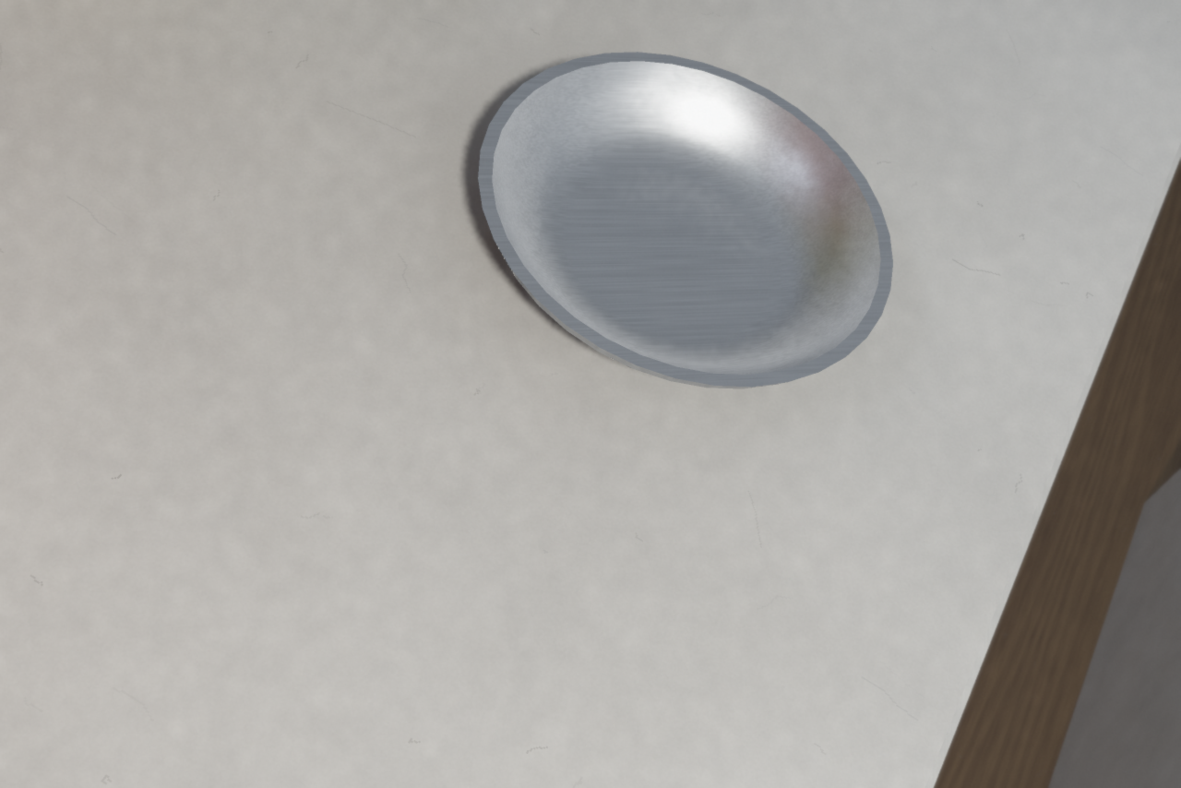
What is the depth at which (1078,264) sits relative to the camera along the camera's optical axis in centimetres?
40.7

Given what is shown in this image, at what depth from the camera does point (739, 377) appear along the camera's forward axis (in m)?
0.33

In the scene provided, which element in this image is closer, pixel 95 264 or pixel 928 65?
pixel 95 264

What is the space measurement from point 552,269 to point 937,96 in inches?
5.38

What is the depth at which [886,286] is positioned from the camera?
0.36 meters

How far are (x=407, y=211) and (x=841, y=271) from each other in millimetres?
98

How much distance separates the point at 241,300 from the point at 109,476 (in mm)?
49

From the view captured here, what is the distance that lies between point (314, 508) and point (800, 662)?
99 millimetres

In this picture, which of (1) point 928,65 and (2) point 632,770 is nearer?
(2) point 632,770

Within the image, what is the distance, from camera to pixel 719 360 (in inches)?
13.75

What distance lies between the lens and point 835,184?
0.38m

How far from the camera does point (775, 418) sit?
0.35 m

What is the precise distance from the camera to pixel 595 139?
1.232ft

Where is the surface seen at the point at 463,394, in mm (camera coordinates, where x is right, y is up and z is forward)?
(-26, 0, 333)

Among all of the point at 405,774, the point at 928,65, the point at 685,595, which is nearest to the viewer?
the point at 405,774

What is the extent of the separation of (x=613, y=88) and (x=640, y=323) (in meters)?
0.06

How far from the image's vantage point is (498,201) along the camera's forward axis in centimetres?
34.4

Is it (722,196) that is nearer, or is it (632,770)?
(632,770)

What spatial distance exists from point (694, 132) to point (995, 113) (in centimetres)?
9.7

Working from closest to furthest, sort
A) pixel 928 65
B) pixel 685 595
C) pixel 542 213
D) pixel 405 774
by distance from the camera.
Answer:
pixel 405 774 → pixel 685 595 → pixel 542 213 → pixel 928 65

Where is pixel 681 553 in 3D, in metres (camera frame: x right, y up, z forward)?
(0.018, -0.032, 0.325)

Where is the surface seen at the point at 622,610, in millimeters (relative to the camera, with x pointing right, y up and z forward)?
(6, -42, 314)

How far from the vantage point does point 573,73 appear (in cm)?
36.9
